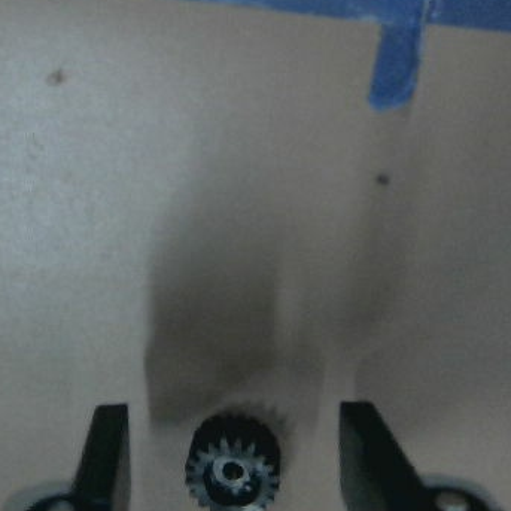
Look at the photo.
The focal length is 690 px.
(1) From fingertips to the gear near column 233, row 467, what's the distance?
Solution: 0.008 m
